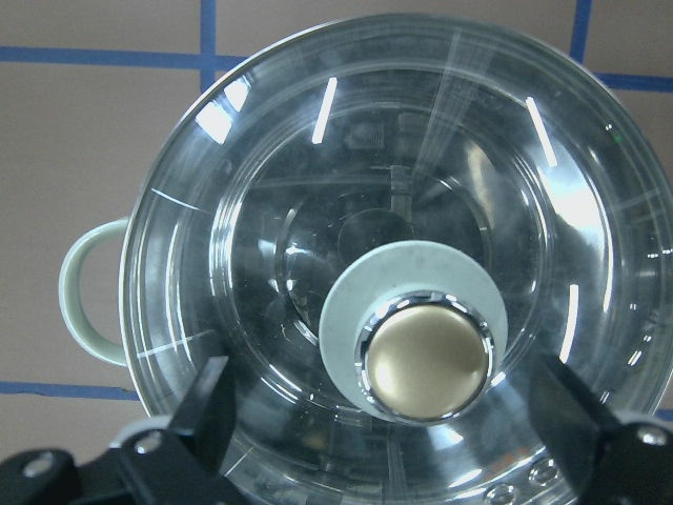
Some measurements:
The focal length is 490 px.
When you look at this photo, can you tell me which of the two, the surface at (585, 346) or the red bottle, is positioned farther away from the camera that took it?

Red bottle not visible

Is the surface at (324, 49) out past 6 inches from the camera?

Yes

Can you see a brassy knob?

Yes

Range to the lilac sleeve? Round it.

Not visible

